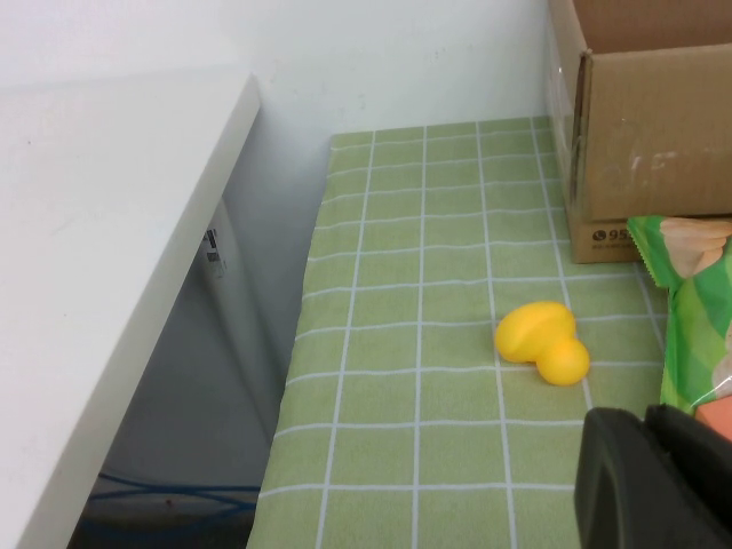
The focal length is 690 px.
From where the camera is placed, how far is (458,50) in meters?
0.606

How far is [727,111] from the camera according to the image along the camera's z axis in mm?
383

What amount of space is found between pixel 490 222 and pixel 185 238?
0.227 meters

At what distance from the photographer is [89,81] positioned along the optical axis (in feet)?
2.203

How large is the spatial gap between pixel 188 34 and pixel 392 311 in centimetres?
33.8

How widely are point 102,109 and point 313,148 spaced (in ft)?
0.645

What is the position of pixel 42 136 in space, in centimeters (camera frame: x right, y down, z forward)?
(-27.4, -12.6, 59.8)

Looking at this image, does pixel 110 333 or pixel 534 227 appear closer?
pixel 110 333

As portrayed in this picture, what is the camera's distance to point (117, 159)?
54.7 centimetres

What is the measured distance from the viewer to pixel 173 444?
1014mm

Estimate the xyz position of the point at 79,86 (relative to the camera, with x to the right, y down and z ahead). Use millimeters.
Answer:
(-272, -191, 672)

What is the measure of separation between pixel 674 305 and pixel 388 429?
0.173 metres

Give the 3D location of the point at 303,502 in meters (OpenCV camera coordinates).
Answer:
(-0.031, 0.116, 0.368)

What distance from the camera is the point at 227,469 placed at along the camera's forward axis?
104.4 cm

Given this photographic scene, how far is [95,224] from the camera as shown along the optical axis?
47.8 cm

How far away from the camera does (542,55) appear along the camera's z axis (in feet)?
1.971

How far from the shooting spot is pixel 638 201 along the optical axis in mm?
428

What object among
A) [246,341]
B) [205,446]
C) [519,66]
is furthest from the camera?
[205,446]

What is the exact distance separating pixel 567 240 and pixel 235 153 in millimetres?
281

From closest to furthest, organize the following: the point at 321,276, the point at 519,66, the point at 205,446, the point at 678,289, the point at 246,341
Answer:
the point at 678,289 < the point at 321,276 < the point at 519,66 < the point at 246,341 < the point at 205,446

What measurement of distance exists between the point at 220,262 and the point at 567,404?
39.4 cm

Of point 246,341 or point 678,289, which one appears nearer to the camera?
point 678,289
